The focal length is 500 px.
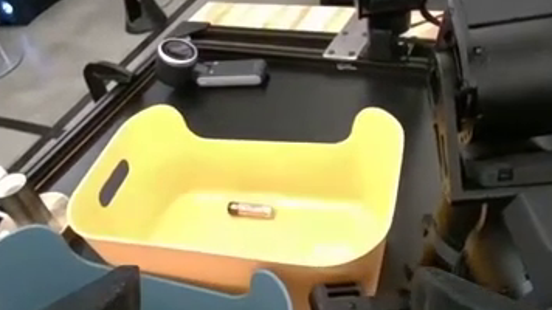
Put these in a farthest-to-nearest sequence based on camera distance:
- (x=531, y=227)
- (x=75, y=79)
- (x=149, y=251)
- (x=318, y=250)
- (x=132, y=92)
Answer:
(x=75, y=79) → (x=132, y=92) → (x=318, y=250) → (x=149, y=251) → (x=531, y=227)

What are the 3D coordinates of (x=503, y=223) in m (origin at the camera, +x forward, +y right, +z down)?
(0.251, 0.109, 0.034)

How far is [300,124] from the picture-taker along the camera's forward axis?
0.681 m

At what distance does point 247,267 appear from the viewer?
37.7 centimetres

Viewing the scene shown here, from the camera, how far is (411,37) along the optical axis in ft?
2.413

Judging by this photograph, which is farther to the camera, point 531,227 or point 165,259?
point 165,259

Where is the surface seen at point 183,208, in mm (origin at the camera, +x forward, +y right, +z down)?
(585, -110, 63)

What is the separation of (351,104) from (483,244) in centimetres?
45.6

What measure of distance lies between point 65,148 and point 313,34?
0.427 metres

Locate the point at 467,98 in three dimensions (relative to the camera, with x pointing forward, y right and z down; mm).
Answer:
(241, 87, -25)

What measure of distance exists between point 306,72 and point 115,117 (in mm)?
298

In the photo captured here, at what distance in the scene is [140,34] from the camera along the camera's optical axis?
121.96 inches

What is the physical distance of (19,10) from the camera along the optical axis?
3.442m

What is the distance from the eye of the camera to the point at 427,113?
0.663 metres

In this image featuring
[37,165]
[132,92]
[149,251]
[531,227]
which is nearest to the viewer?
[531,227]

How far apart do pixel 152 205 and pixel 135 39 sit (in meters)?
2.704

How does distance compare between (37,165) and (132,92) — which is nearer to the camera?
(37,165)

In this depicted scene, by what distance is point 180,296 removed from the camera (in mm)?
423

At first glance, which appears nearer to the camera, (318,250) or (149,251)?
(149,251)

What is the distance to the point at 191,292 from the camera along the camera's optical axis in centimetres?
41.3

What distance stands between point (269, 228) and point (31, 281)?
24.6 centimetres

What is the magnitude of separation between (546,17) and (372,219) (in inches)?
12.53

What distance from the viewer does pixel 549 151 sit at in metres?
0.249
